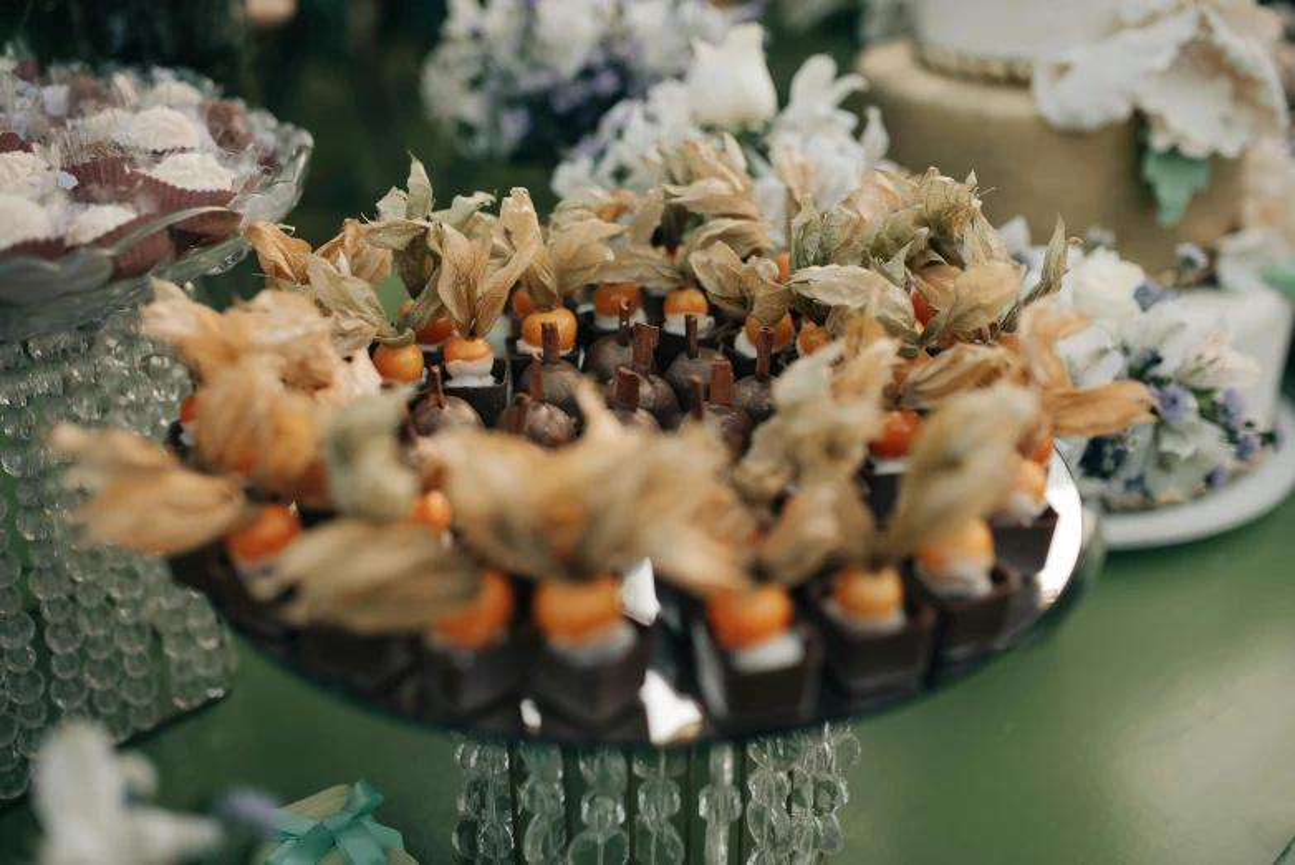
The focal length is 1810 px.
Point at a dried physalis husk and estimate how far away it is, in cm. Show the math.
Location: (371, 577)
Edges: (249, 584), (479, 579)
Size in pixels = √((479 - 249)² + (584 - 579)²) = 230 px
Real size ≈ 6.1 cm
Distance = focal length · real size / size in pixels = 1810 · 6.1 / 230 = 48.0 cm
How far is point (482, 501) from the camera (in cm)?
47.7
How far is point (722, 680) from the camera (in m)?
0.49
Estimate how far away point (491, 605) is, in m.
0.49
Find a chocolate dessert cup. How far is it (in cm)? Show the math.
Location: (875, 650)
Edges: (823, 640), (929, 658)
Size in pixels = √((929 - 823)² + (658 - 640)²) = 108 px
Real size ≈ 3.0 cm
Distance = focal length · real size / size in pixels = 1810 · 3.0 / 108 = 50.3 cm
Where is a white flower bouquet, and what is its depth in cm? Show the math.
Location: (746, 116)
Edges: (573, 149), (881, 126)
Size in pixels = √((881 - 573)² + (149 - 126)²) = 309 px
Real size ≈ 14.4 cm
Distance = focal length · real size / size in pixels = 1810 · 14.4 / 309 = 84.3 cm
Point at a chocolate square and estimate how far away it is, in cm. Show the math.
Location: (760, 686)
Edges: (698, 681), (818, 686)
Size in pixels = √((818 - 698)² + (686 - 681)²) = 120 px
Real size ≈ 3.3 cm
Distance = focal length · real size / size in pixels = 1810 · 3.3 / 120 = 49.8 cm
